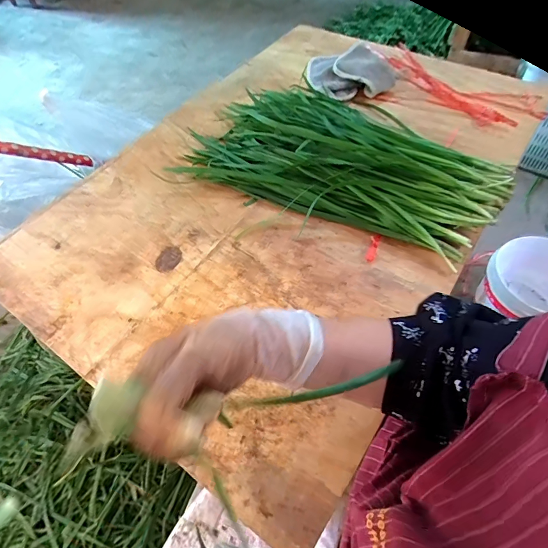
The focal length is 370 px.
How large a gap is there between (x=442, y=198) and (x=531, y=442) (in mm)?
372

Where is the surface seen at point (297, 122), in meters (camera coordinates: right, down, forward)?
(0.038, -0.250, 0.609)

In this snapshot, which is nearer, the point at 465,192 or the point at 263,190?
the point at 465,192

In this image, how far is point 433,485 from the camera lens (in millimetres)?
271

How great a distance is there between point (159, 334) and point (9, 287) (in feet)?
0.815

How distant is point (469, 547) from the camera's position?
231 mm

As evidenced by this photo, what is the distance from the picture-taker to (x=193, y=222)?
0.575 metres

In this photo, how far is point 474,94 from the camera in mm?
733

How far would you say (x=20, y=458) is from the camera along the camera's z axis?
33.14 inches

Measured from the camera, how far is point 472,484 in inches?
9.53

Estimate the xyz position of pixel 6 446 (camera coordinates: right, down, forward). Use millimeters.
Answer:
(-630, 404, 868)

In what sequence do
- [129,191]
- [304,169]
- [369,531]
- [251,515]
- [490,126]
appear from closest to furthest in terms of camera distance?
[369,531] → [251,515] → [304,169] → [129,191] → [490,126]

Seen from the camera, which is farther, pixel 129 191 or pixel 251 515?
pixel 129 191

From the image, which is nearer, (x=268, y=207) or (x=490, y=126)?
(x=268, y=207)

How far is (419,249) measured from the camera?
521mm

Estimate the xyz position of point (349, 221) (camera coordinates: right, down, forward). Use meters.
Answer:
(0.113, -0.079, 0.552)

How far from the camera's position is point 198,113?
74.2 centimetres

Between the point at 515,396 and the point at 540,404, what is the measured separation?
0.051 feet

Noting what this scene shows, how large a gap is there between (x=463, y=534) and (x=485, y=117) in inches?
27.82

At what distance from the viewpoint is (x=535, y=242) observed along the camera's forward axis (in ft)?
3.430

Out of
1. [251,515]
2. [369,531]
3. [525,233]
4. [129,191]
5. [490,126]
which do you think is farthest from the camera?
[525,233]

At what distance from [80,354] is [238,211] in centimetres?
29.6

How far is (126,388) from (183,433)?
0.039 m
